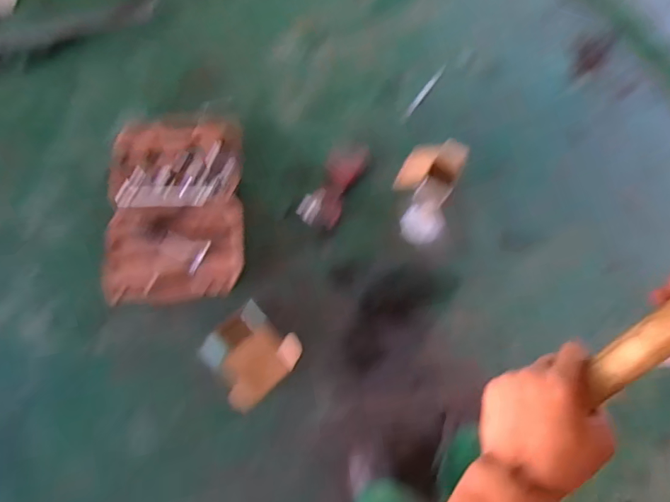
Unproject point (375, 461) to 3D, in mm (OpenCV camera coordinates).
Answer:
(112, 578, 1159)

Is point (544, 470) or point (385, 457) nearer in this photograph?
point (544, 470)

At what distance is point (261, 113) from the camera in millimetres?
1421

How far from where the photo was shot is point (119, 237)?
1.306 metres

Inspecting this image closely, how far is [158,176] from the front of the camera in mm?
1374

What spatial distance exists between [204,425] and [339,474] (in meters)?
0.410

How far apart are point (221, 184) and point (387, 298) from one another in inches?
25.12

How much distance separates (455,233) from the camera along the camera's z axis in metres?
1.368

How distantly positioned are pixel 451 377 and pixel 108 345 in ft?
3.326

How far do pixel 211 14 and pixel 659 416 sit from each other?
2.177 metres

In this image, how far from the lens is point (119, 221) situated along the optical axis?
1313 mm

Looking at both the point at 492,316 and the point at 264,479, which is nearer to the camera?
the point at 264,479

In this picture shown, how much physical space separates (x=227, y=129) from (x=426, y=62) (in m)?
0.742

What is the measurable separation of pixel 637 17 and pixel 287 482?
2032mm

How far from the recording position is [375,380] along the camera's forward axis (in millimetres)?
1247

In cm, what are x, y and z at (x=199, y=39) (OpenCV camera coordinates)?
(-57.7, -90.5, 184.1)

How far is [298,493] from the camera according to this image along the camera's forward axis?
119.4 cm

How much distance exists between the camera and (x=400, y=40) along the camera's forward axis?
1590 millimetres

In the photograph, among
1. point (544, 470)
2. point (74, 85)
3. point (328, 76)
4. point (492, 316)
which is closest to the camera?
point (544, 470)

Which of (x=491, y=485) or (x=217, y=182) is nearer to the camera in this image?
(x=491, y=485)

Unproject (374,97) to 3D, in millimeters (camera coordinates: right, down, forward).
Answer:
(139, -534, 1465)

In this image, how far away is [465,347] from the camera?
4.298 feet

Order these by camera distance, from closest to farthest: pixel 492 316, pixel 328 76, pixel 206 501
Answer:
1. pixel 206 501
2. pixel 492 316
3. pixel 328 76
